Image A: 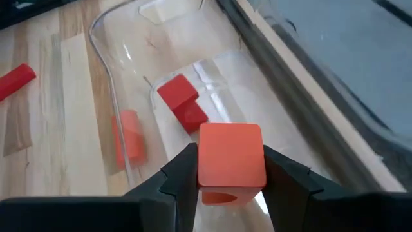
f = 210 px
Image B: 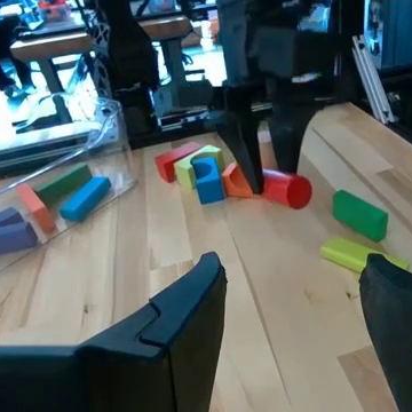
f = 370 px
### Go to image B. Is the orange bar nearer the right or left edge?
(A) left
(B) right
(A) left

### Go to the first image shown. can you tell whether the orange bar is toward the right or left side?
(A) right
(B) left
(B) left

